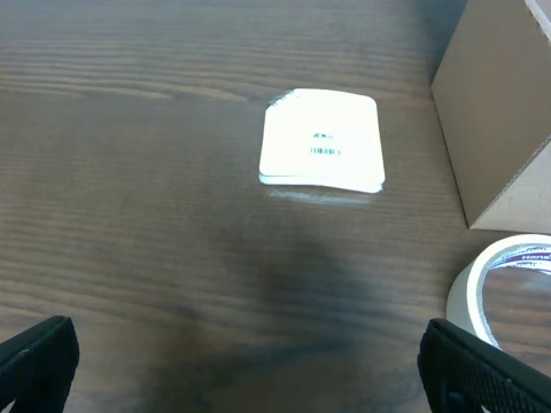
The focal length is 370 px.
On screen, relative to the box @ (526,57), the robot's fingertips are lower.
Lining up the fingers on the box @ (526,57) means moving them 13 cm to the right and 6 cm up.
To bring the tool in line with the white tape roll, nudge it right.
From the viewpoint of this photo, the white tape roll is 19 cm away.
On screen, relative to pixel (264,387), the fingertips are higher.
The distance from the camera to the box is 18 cm.
